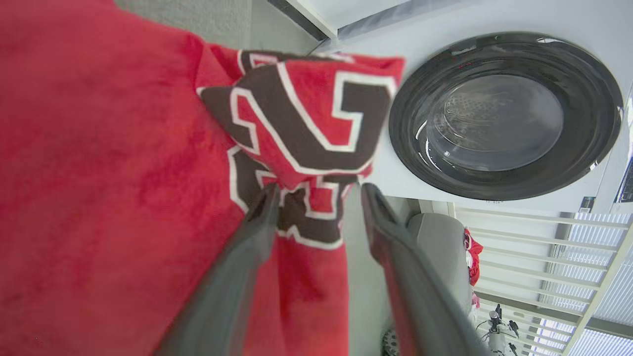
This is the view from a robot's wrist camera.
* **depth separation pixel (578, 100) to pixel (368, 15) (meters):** 0.184
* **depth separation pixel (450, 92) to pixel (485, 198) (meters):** 0.093
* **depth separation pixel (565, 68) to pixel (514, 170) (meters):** 0.166
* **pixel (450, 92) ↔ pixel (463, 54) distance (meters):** 0.099
